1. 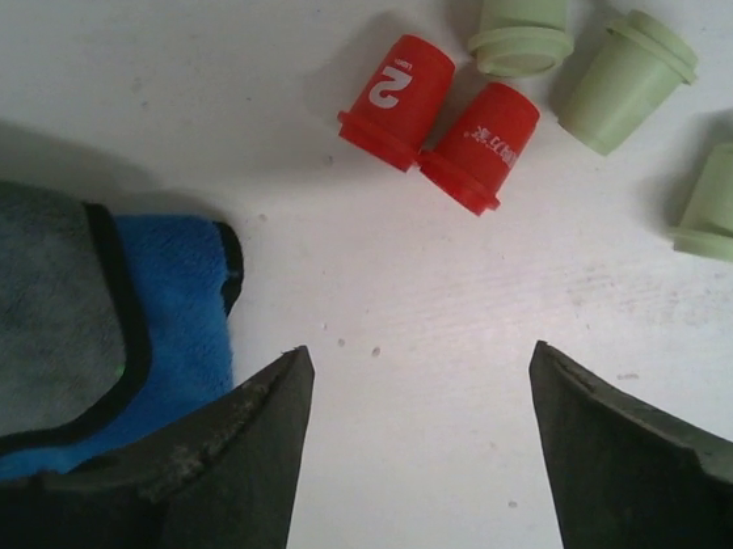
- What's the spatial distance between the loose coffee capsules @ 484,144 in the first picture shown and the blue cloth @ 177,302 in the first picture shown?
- 13.7 cm
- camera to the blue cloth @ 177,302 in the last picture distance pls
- 21.4 cm
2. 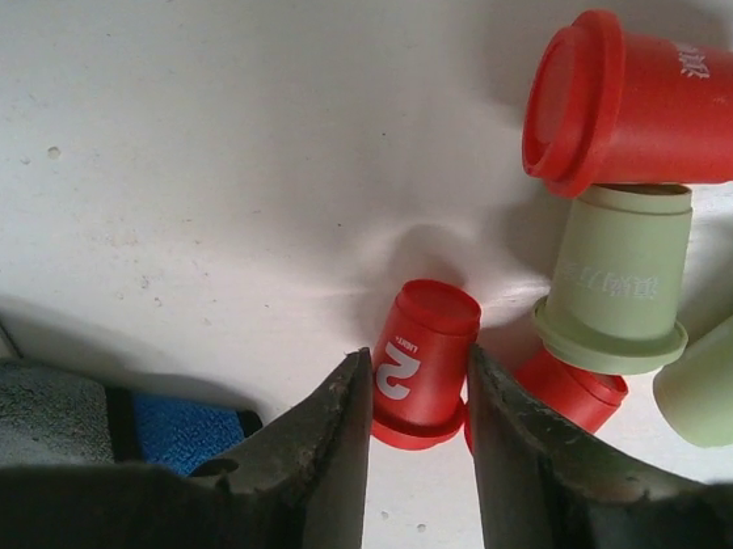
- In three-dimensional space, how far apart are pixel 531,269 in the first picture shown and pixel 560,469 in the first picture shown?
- 12.7 cm
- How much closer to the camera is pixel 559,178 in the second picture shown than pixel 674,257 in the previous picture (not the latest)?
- 11.9 cm
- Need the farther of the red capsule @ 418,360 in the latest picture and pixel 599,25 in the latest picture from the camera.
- the red capsule @ 418,360 in the latest picture
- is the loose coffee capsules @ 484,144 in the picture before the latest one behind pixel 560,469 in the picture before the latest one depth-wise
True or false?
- true
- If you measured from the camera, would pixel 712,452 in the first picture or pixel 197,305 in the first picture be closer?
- pixel 712,452 in the first picture
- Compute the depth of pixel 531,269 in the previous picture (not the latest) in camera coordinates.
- 22.8 cm
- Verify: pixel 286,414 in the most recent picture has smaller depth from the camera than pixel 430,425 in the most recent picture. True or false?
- true
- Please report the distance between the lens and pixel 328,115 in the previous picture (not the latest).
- 21.4 cm
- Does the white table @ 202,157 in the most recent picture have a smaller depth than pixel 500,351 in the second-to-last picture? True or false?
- true
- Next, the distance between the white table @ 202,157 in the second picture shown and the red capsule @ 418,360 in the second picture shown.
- 8.7 cm
